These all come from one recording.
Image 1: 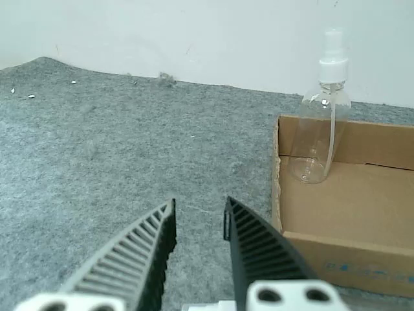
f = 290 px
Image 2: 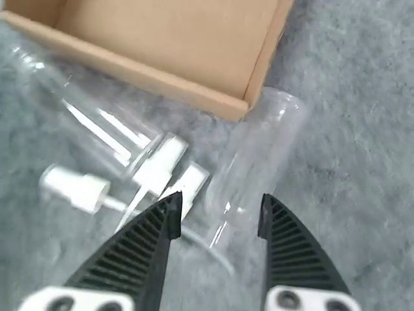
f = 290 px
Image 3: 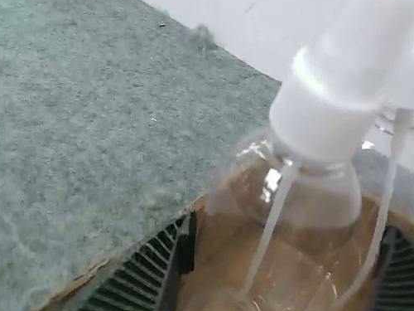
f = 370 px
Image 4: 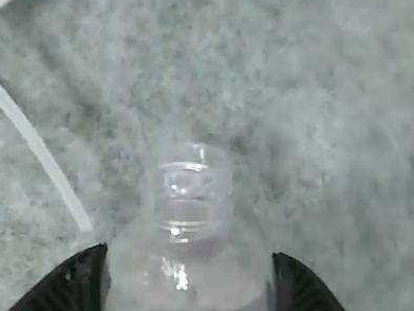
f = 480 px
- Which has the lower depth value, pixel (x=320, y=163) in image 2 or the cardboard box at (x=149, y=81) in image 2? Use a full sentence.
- Of pixel (x=320, y=163) in image 2 and the cardboard box at (x=149, y=81) in image 2, the lower depth value goes to the cardboard box at (x=149, y=81) in image 2.
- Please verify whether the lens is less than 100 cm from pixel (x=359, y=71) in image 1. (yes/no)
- Yes
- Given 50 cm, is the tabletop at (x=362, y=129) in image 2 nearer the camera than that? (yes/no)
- Yes
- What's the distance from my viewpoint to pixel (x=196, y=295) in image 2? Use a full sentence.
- Pixel (x=196, y=295) in image 2 lies at roughly 22.2 cm from the camera.
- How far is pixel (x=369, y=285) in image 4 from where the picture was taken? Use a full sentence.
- The image puts pixel (x=369, y=285) in image 4 at a depth of 14.3 cm.
